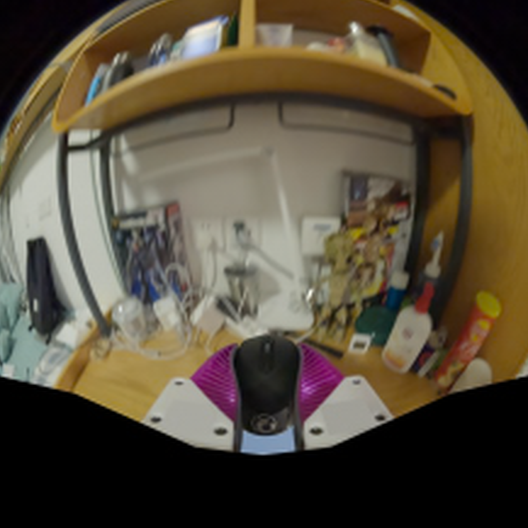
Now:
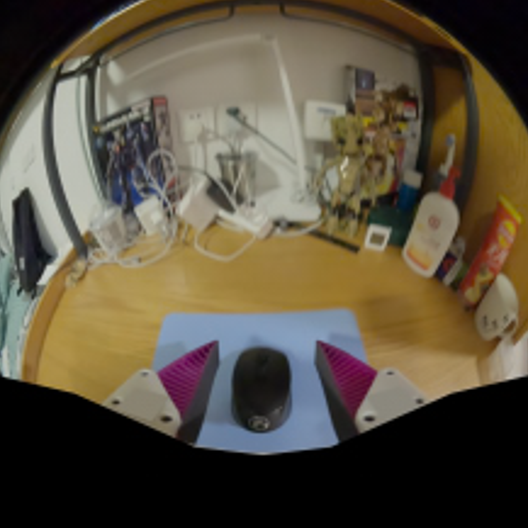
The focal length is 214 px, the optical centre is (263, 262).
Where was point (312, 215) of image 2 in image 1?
[306, 324]
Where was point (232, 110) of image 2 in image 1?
[238, 224]
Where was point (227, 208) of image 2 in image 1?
[234, 319]
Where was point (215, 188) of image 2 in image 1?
[224, 305]
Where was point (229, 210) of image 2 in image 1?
[236, 321]
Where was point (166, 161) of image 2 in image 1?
[181, 267]
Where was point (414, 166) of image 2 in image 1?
[403, 266]
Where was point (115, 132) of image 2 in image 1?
[133, 232]
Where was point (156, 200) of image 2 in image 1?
[173, 302]
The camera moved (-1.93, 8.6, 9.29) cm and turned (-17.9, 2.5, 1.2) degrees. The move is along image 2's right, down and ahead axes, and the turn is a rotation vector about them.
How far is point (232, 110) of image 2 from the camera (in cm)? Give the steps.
Match in image 1: (238, 224)
Lens distortion: too large to triangulate
Depth: about 37.2 cm
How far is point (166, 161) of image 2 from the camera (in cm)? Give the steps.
Match in image 1: (181, 267)
Lens distortion: too large to triangulate
Depth: about 42.1 cm
